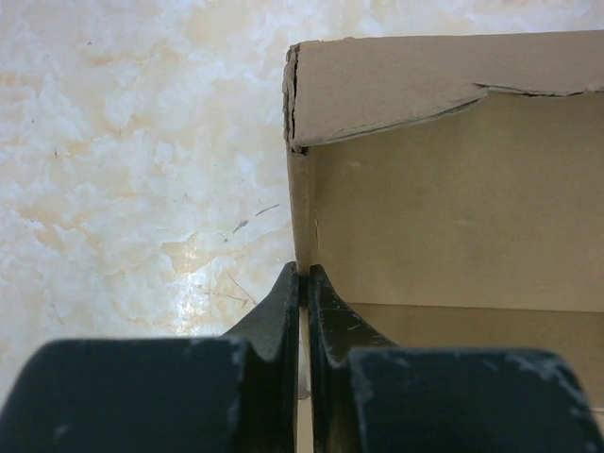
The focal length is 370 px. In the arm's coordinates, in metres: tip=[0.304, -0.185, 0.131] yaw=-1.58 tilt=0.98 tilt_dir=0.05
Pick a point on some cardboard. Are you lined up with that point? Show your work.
Cardboard: pixel (445, 155)
Spot straight below the gripper: (326, 271)
Offset right in the image ≈ 0.076 m
Offset up in the image ≈ 0.071 m
Image right, in the arm's axes = (cos(yaw), sin(yaw)) = (cos(-1.58), sin(-1.58)) = (-0.009, -1.000)
Image up, in the arm's axes = (-sin(yaw), cos(yaw)) = (1.000, -0.009)
Move = offset right × image right + offset up × image up = 0.076 × (-0.009, -1.000) + 0.071 × (1.000, -0.009) = (0.070, -0.077) m
New position = tip + move = (0.304, -0.185) + (0.070, -0.077) = (0.374, -0.262) m
Distance to move = √(0.070² + (-0.077)²) = 0.104 m
Lined up (within 0.02 m)? 0.104 ≥ 0.02, so no
